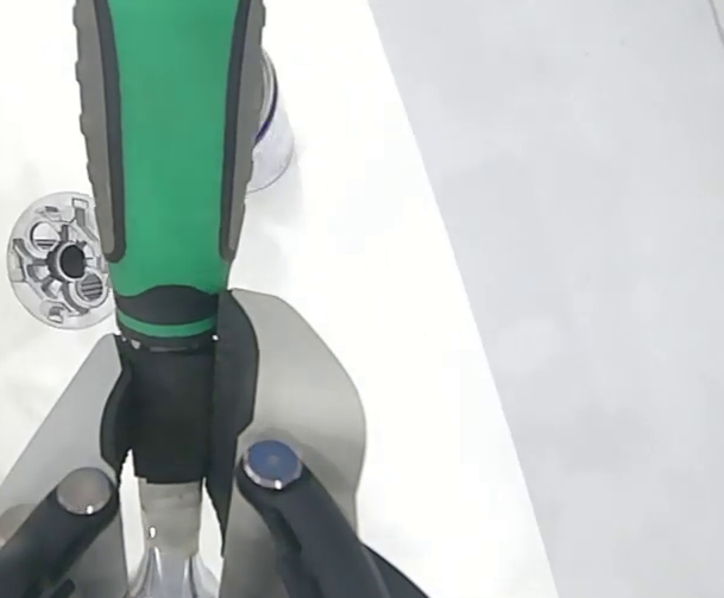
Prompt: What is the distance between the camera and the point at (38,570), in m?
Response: 0.065 metres.

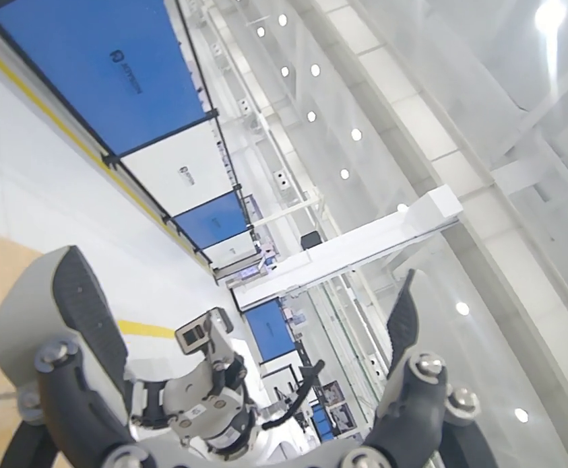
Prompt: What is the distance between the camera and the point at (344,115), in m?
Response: 6.121 metres.

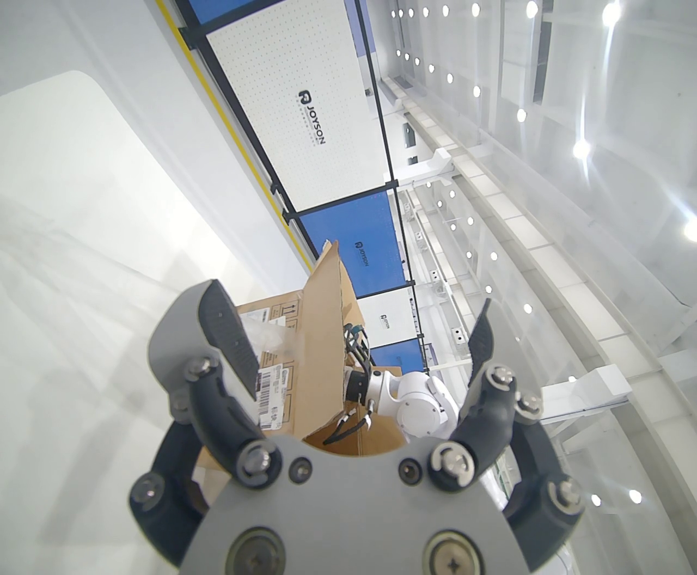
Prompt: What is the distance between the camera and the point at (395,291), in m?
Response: 3.562 metres.

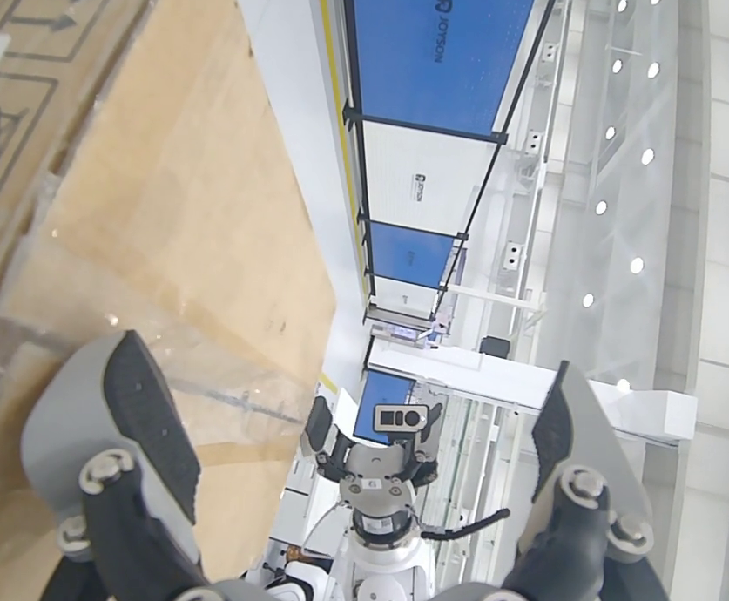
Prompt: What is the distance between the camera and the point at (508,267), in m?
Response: 6.231 metres.

